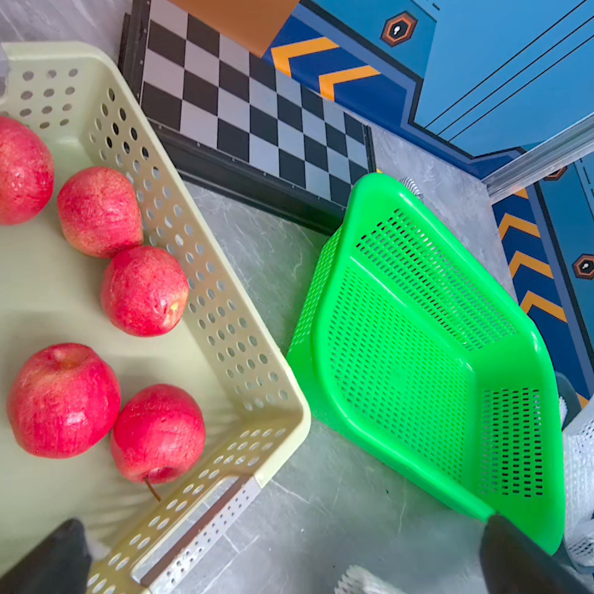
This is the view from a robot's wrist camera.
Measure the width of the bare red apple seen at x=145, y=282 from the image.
Looks like 5.6 cm.
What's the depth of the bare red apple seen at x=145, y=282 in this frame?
27.4 cm.
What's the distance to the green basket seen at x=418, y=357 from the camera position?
Depth: 52.4 cm.
